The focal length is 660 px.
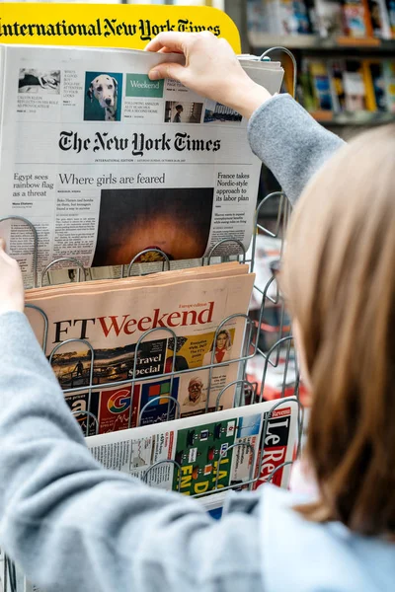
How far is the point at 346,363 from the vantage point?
0.41 metres

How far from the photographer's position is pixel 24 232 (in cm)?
69

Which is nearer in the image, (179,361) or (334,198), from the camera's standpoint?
(334,198)

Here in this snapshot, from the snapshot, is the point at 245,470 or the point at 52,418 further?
the point at 245,470

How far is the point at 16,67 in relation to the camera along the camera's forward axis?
2.02 ft

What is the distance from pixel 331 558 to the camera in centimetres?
40

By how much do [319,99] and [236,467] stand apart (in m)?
2.07

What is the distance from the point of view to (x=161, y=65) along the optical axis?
2.26 ft

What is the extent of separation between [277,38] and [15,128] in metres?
1.87

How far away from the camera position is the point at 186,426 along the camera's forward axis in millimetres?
766

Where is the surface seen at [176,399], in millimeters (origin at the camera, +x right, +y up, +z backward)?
(-26, -128, -811)

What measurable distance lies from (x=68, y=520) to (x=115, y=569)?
5 centimetres

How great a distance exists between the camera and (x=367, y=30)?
246 centimetres

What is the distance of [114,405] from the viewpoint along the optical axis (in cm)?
77

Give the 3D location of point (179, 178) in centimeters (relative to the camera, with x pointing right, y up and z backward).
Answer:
(-2, 14, -75)

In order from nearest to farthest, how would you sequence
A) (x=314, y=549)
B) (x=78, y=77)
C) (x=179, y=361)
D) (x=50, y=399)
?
(x=314, y=549), (x=50, y=399), (x=78, y=77), (x=179, y=361)

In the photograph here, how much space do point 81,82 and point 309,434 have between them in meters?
0.42

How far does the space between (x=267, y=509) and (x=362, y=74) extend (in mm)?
2553

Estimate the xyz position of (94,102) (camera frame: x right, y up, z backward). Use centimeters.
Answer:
(-11, 20, -67)

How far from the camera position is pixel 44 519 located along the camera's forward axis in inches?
19.7

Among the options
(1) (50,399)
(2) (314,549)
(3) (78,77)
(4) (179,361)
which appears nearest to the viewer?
(2) (314,549)

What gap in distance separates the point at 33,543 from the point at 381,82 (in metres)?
2.59

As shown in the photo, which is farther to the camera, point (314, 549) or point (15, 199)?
point (15, 199)
